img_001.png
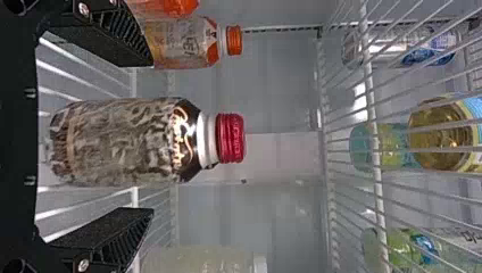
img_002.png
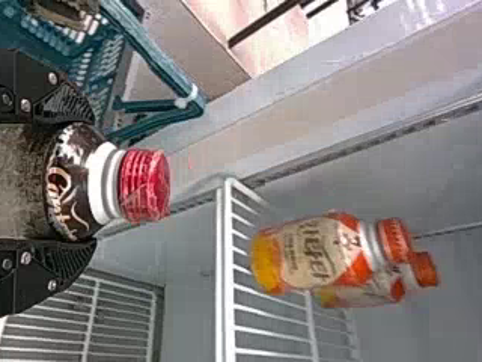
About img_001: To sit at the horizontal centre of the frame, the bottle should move right.
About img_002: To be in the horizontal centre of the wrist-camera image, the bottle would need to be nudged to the left.
